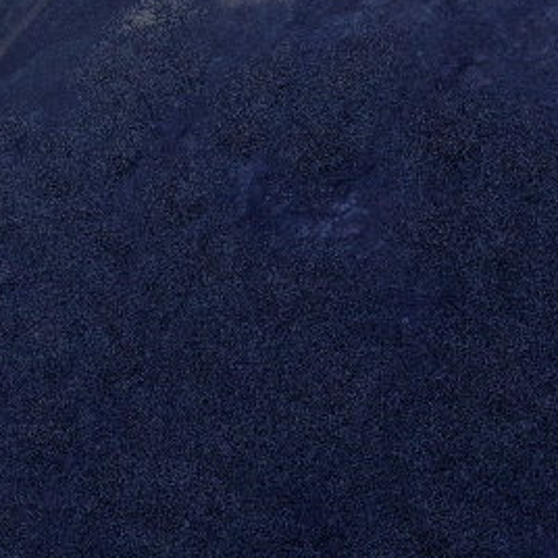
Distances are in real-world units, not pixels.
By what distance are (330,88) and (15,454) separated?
4.80 meters

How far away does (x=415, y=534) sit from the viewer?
425 cm

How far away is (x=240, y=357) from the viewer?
5.30 meters

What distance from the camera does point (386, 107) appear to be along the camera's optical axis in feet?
22.7

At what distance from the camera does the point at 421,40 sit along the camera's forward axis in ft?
24.0

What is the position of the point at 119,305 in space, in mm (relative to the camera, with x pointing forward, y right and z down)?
(6310, -1551, 228)

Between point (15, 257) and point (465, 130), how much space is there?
18.0 ft

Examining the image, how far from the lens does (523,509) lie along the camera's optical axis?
166 inches

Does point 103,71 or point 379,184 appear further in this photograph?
point 103,71

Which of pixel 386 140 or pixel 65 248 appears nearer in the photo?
pixel 386 140

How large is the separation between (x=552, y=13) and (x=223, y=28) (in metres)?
4.43

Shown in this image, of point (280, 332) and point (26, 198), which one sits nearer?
point (280, 332)

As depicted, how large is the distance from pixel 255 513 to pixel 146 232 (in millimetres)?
3146

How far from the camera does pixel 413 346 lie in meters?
5.26

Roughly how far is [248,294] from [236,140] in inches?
87.8

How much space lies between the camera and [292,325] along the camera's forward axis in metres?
5.47

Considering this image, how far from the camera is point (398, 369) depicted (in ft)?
15.6

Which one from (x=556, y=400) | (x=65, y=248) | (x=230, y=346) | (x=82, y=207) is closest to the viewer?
(x=556, y=400)

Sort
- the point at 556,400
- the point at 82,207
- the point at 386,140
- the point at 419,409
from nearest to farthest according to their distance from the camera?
the point at 556,400, the point at 419,409, the point at 386,140, the point at 82,207

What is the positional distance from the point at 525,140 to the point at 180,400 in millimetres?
3481

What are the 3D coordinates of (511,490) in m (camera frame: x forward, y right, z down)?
(4.01, 1.27, 1.16)

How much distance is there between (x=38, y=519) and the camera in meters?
5.66

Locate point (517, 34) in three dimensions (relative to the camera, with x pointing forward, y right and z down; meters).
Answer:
(6.77, 2.35, -2.48)
